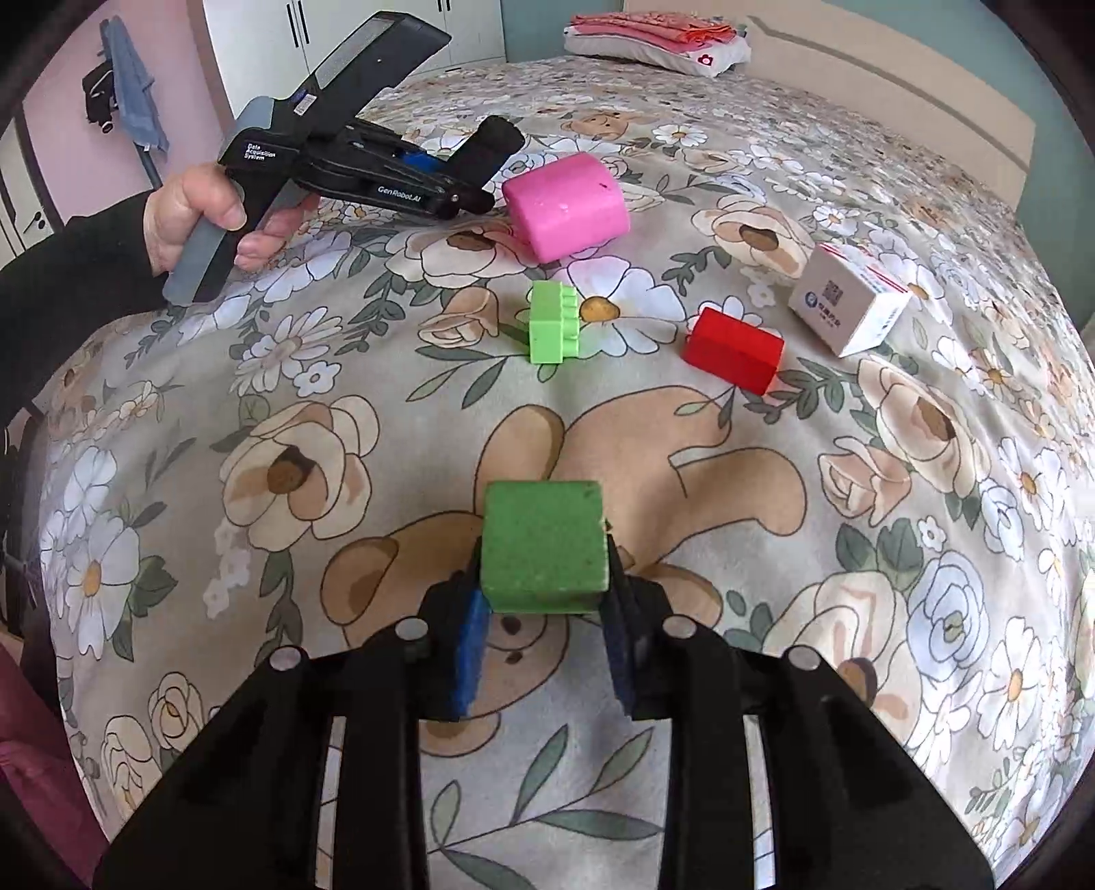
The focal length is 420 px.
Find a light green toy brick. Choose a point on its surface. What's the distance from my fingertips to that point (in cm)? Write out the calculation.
Where the fingertips would meet: at (546, 564), depth ≈ 12.9 cm
Light green toy brick: at (551, 333), depth ≈ 17.0 cm
Ahead = object depth - fingertip depth = 17.0 - 12.9 = 4.1 cm
Right of the fingertips ≈ 0.2 cm
Down from the fingertips ≈ -8.4 cm
Total distance = √(ahead² + right² + down²) = √(4.1² + 0.2² + (-8.4)²) = 9.3 cm
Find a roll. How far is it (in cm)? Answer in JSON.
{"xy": [495, 150], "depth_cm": 21.0}
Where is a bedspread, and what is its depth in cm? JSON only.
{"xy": [684, 466], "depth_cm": 14.5}
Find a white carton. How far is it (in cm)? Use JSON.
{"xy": [849, 297], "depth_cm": 15.5}
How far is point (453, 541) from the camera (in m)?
0.130
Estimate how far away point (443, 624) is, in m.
0.082
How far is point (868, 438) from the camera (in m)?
0.144
